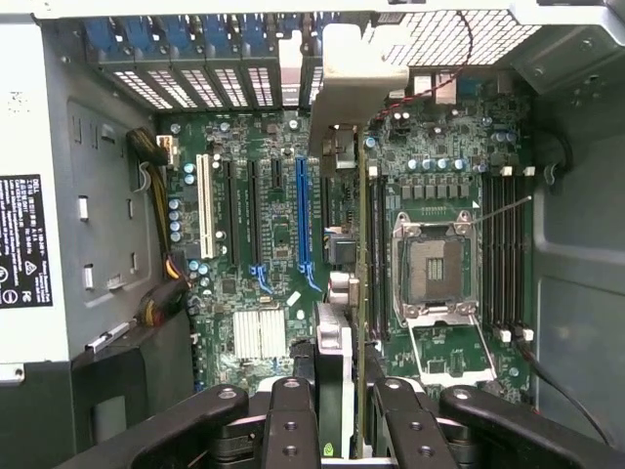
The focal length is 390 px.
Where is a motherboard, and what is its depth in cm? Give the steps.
Position in the image: (266, 227)
Edges: (183, 259), (531, 239)
Apparent size = √((531 − 183)² + (259 − 239)²) = 349 px
Real size ≈ 30.9 cm
Depth = focal length × real size ÷ apparent size = 390 × 30.9 ÷ 349 = 34.5 cm
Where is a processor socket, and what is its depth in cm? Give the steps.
Position in the image: (433, 254)
Edges: (434, 223), (434, 324)
Apparent size = 324 − 223 = 101 px
Real size ≈ 8.9 cm
Depth = focal length × real size ÷ apparent size = 390 × 8.9 ÷ 101 = 34.4 cm
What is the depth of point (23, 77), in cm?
18.1
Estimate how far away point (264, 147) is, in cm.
33.0
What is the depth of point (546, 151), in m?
0.32
